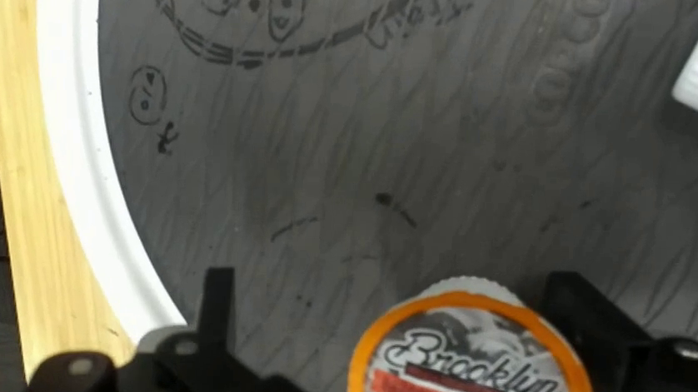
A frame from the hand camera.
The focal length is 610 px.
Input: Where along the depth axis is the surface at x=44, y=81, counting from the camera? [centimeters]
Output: Approx. 18.1 centimeters.
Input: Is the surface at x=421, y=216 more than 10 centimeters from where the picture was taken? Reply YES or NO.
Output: YES.
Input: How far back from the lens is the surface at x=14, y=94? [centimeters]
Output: Approx. 40.1 centimeters.
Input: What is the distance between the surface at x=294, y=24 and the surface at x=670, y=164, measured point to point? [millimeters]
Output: Approx. 101 millimeters.
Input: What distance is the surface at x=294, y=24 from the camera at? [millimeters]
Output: Approx. 170 millimeters.
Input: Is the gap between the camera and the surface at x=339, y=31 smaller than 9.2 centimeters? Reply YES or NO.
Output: NO.
